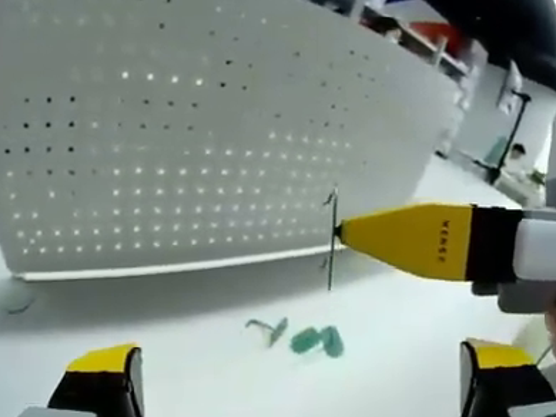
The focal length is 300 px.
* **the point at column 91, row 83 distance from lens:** 9.1 in
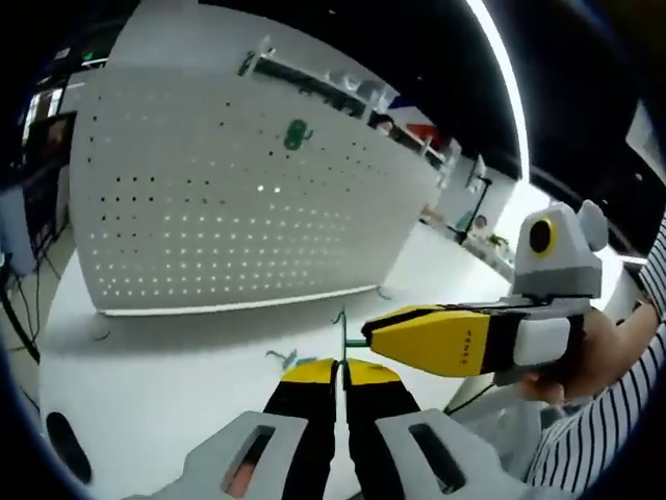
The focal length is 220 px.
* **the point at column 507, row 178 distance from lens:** 153.9 in
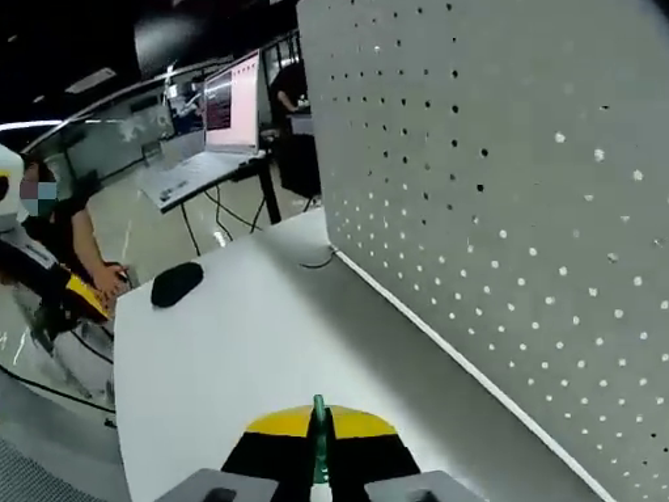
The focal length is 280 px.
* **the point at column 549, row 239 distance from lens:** 5.4 in
